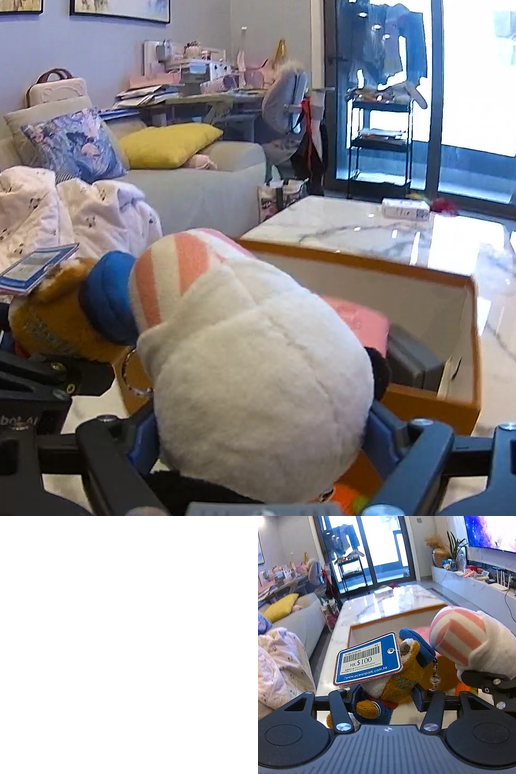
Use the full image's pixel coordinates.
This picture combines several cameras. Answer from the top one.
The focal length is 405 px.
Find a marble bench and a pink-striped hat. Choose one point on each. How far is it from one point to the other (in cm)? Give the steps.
Marble bench: pixel (407, 232), depth ≈ 86.8 cm
Pink-striped hat: pixel (180, 272), depth ≈ 11.9 cm
Offset across the image ≈ 37.8 cm
Depth offset = 86.8 − 11.9 = 74.9 cm
Total distance = √(offset across the image² + depth offset²) = √(37.8² + 74.9²) = 83.9 cm
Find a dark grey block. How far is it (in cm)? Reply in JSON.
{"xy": [415, 368], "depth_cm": 31.6}
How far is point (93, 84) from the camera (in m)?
1.759
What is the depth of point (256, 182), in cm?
170.7
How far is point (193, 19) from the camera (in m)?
2.255
